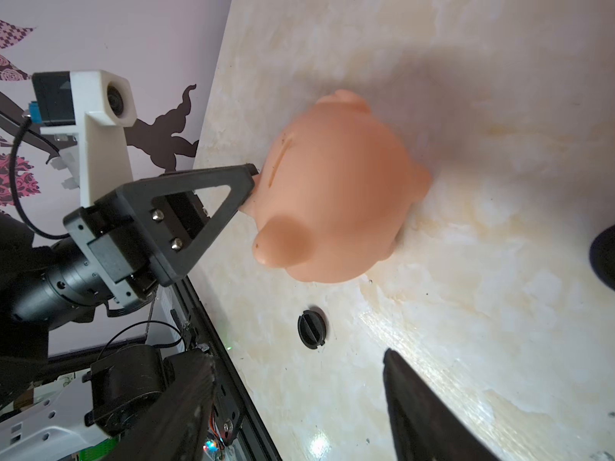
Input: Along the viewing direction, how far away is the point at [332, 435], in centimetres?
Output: 25.3 cm
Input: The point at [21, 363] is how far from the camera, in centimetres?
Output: 18.0 cm
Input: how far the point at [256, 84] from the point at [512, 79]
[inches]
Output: 11.9 in
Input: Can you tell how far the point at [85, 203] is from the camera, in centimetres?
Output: 15.9 cm
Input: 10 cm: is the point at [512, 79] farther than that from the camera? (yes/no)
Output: Yes
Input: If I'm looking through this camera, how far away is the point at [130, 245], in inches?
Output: 6.2 in
